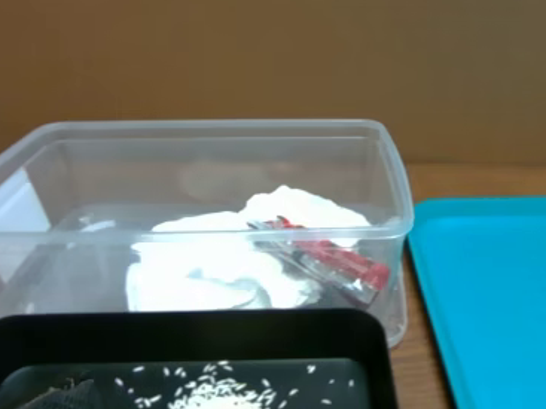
point (281,274) camera distance: 327 mm
3D distance between point (103,391) and point (403,295): 229 mm
point (8,139) range from camera: 651 mm
sensor-to-point (79,301) distance: 354 mm
range to point (110,243): 312 mm
point (403,295) vs point (464,2) closest: point (403,295)
